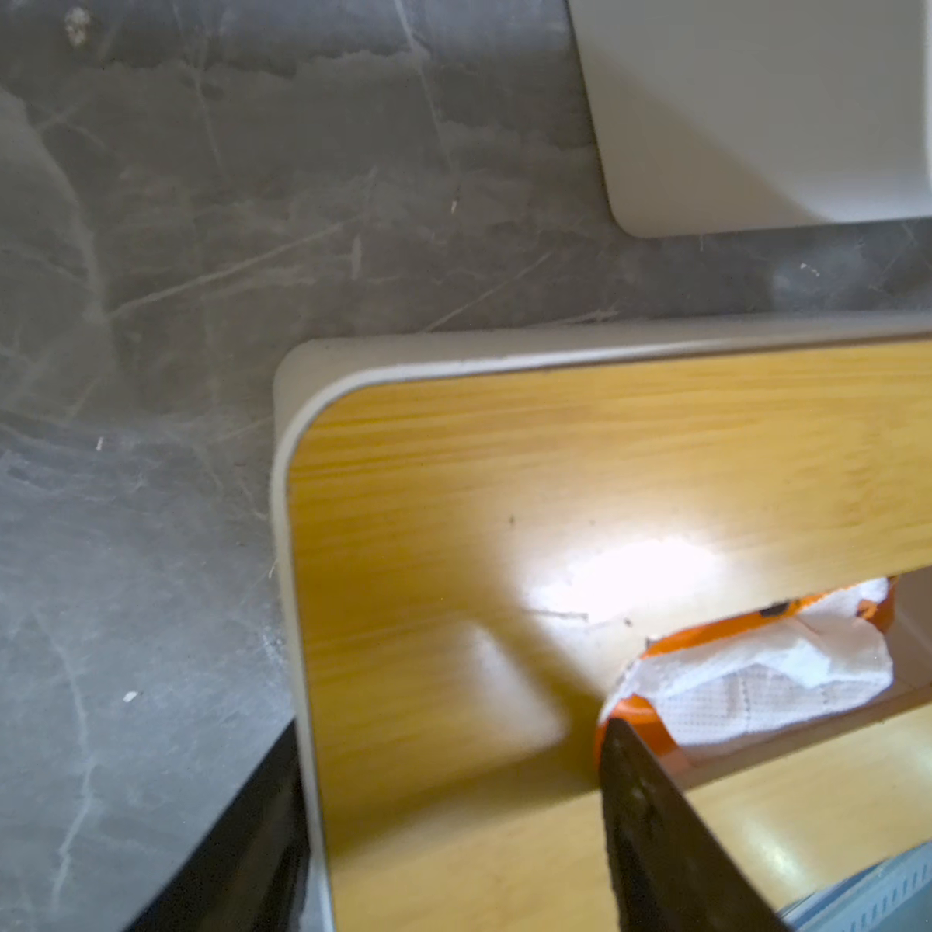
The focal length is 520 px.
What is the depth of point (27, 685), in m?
0.15
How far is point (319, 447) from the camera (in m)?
0.07
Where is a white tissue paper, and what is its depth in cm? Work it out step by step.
Position in the image: (805, 668)
Endpoints: (739, 635), (772, 729)
Span in pixels = sqrt((772 - 739)^2 + (729 - 635)^2) = 100 px
Physical span ≈ 2.2 cm
Depth = focal length * physical span / span in pixels = 520 * 2.2 / 100 = 11.4 cm
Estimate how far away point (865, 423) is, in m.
0.10
